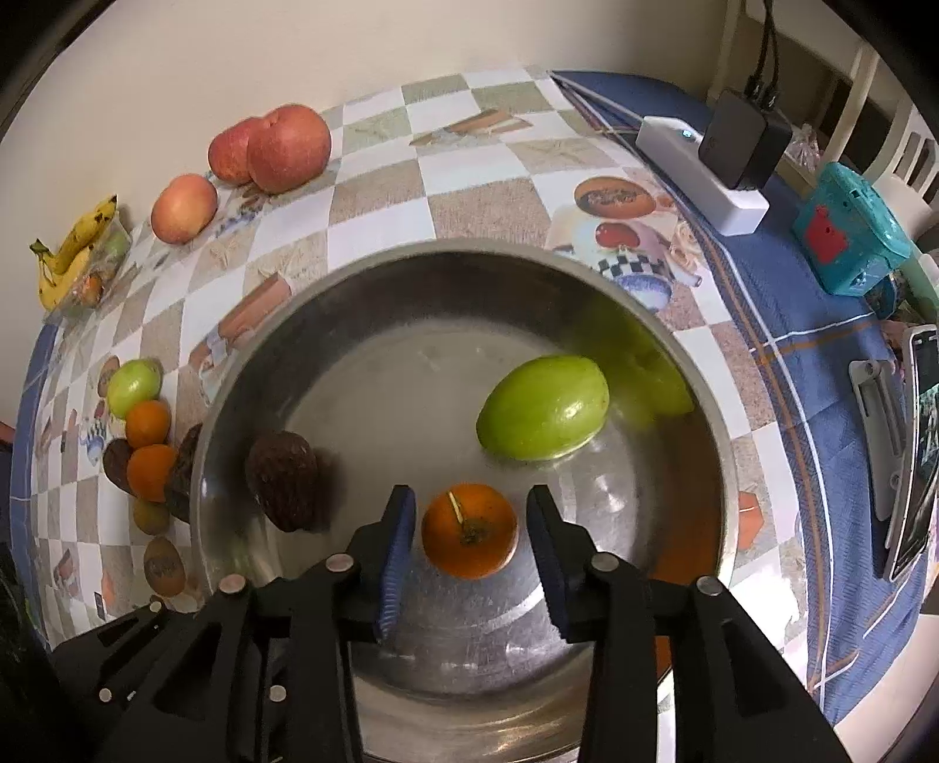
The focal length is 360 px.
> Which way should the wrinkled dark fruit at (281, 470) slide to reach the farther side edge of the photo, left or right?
Right.
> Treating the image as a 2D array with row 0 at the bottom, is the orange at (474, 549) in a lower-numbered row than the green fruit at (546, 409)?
Yes.
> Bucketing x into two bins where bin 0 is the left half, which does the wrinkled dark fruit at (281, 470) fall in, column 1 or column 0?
Column 0.
